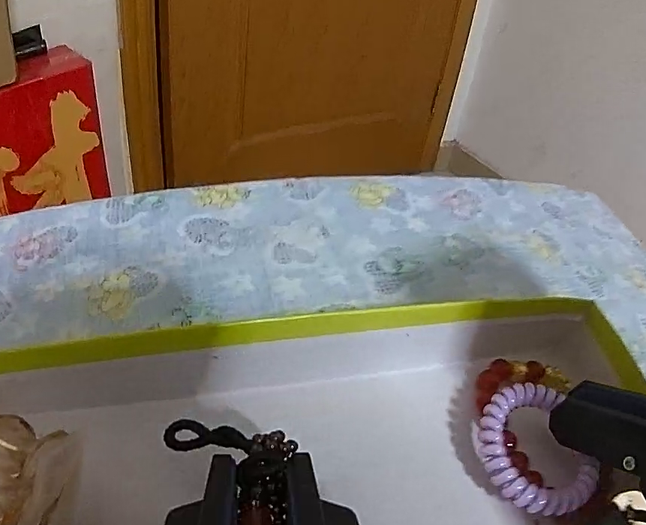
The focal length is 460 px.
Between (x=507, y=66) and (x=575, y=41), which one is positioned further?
(x=507, y=66)

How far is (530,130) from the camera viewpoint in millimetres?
1177

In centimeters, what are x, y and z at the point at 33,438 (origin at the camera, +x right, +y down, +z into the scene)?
(-7.0, 4.1, 9.0)

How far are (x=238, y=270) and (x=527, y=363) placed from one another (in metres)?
0.135

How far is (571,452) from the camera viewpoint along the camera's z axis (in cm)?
16.0

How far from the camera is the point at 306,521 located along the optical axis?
8.4 centimetres

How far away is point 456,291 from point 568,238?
0.423 ft

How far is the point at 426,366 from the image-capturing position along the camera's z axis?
179 millimetres

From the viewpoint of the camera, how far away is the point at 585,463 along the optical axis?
0.146 m

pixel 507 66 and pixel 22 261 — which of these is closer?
pixel 22 261

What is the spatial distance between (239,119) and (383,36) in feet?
1.318

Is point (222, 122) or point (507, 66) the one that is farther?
point (507, 66)

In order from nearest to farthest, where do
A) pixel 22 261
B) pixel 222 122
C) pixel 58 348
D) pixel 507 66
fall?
1. pixel 58 348
2. pixel 22 261
3. pixel 222 122
4. pixel 507 66

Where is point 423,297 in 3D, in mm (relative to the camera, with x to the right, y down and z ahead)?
(48, 15, 217)

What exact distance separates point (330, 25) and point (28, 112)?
61.8cm

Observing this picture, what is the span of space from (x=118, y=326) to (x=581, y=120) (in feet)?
4.034

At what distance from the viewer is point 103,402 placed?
14.1cm

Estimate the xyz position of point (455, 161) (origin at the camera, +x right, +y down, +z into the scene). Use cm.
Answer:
(42.7, -33.1, 142.0)

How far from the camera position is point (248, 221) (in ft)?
0.781

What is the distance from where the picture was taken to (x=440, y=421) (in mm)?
162

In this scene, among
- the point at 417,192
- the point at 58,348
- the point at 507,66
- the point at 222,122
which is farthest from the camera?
the point at 507,66

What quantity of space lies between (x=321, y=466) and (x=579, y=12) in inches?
49.67

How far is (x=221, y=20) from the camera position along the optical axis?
722 millimetres
